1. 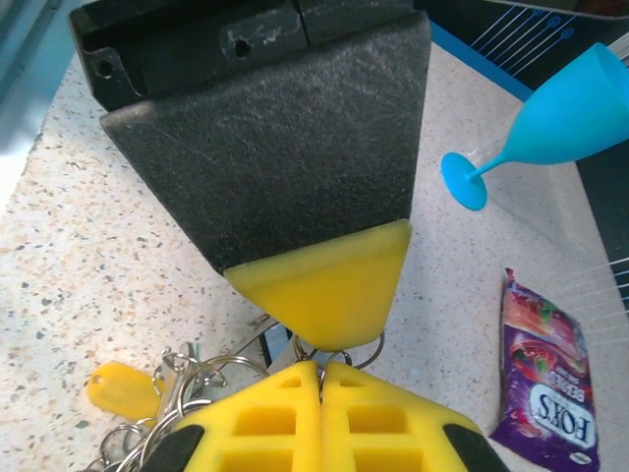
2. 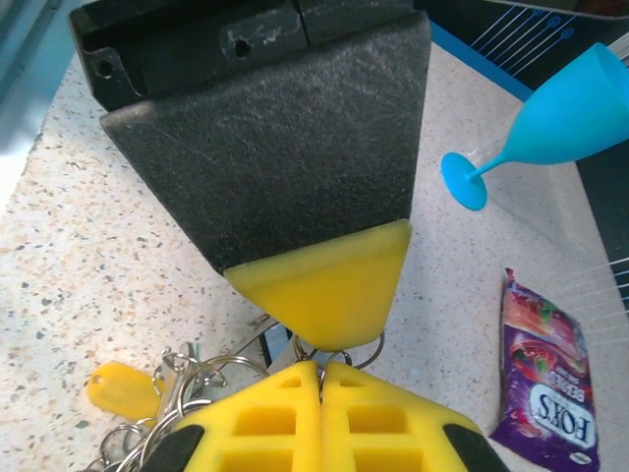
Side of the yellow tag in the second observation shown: left.
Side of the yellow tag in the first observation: left.
